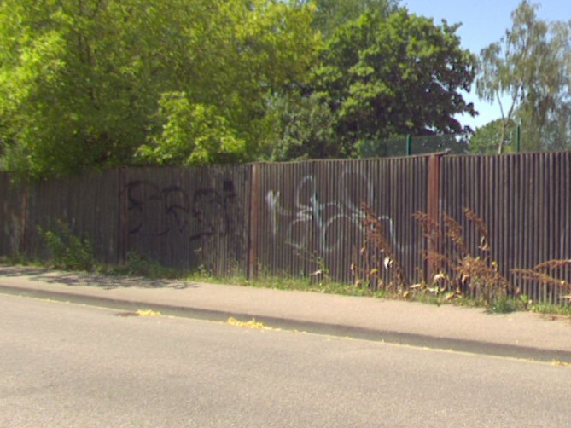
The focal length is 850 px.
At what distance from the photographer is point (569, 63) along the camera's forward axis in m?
75.5

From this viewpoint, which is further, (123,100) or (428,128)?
(428,128)

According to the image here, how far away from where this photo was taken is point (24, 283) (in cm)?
1677

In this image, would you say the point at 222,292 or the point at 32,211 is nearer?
the point at 222,292

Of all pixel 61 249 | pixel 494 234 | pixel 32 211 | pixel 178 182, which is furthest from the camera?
pixel 32 211

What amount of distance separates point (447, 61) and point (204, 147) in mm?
54013

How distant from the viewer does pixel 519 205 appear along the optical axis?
11.2 m

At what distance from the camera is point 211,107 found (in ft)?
65.3

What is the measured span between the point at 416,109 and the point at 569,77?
19.2 meters

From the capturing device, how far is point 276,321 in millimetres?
11031

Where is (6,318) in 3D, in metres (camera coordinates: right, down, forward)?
(-3.69, 1.37, 12.79)

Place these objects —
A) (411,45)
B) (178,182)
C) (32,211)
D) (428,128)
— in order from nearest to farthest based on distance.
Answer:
(178,182)
(32,211)
(411,45)
(428,128)

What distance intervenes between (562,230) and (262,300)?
462 cm

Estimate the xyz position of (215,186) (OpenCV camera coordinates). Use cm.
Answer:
(-121, -51, 1609)

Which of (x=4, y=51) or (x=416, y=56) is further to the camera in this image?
(x=416, y=56)

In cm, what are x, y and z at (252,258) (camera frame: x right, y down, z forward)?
(-52, 75, 1526)

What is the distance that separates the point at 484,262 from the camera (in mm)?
11569

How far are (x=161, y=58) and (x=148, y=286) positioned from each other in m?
4.56

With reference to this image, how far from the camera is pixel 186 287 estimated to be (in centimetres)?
1508

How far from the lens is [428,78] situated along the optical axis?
66768 mm

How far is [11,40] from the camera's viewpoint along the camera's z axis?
17.5 m

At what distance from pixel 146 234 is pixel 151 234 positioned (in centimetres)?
21

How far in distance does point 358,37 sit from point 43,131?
51.2m
